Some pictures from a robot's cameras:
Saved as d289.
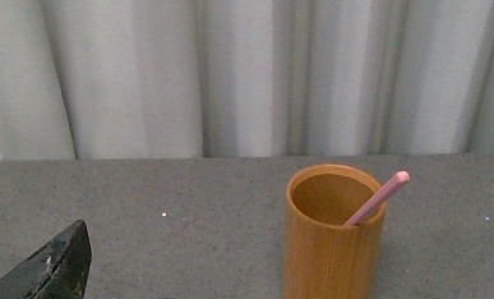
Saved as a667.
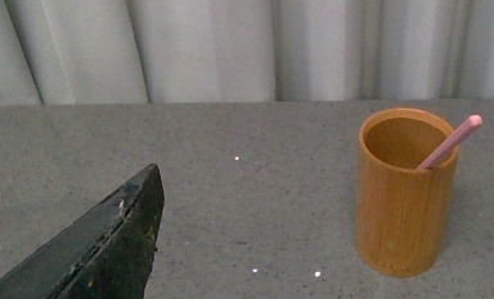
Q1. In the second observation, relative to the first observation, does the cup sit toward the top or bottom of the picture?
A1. top

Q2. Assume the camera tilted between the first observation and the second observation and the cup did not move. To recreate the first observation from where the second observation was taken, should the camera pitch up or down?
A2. up

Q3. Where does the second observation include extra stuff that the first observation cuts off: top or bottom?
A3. bottom

